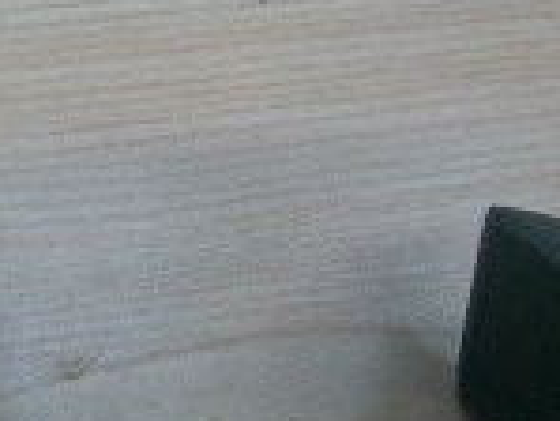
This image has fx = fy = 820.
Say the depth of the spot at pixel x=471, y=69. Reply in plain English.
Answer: Seen from the camera, the spot at pixel x=471, y=69 lies at a depth of 13.8 centimetres.
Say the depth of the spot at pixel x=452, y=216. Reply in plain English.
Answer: Seen from the camera, the spot at pixel x=452, y=216 lies at a depth of 12.4 centimetres.
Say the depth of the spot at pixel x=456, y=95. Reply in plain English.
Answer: Seen from the camera, the spot at pixel x=456, y=95 lies at a depth of 13.5 centimetres.
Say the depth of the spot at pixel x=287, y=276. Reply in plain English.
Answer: Seen from the camera, the spot at pixel x=287, y=276 lies at a depth of 11.5 centimetres.
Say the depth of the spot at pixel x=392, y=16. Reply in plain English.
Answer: Seen from the camera, the spot at pixel x=392, y=16 lies at a depth of 14.1 centimetres.
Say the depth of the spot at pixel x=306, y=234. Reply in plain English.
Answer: Seen from the camera, the spot at pixel x=306, y=234 lies at a depth of 11.8 centimetres.
